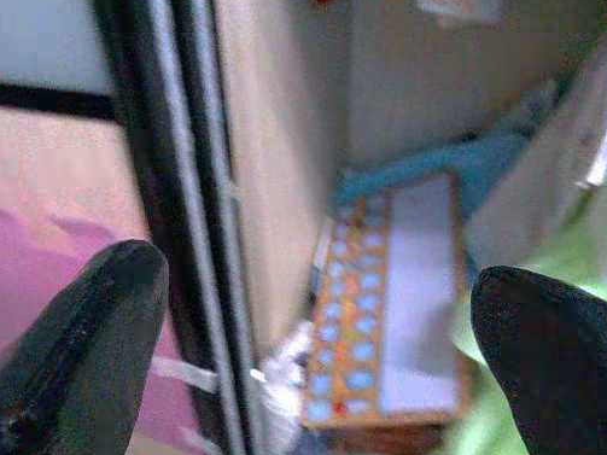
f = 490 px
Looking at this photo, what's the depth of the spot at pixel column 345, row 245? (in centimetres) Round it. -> 82 centimetres
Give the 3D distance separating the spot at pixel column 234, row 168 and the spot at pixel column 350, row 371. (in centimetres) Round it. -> 30 centimetres
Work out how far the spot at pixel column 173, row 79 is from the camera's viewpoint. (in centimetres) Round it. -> 37 centimetres
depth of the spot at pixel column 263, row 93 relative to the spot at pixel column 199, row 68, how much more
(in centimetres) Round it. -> 14 centimetres
